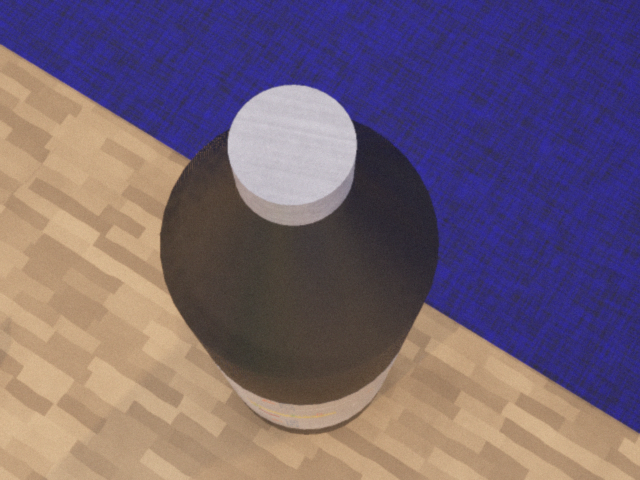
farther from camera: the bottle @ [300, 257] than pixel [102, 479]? No
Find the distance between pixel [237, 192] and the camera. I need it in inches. Around 9.0 inches
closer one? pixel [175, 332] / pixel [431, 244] Pixel [431, 244]
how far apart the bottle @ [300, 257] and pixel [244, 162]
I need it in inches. Around 1.4 inches
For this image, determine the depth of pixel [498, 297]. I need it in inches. Around 55.9 inches
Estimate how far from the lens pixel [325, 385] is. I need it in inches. Around 11.8 inches
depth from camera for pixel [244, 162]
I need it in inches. Around 8.3 inches
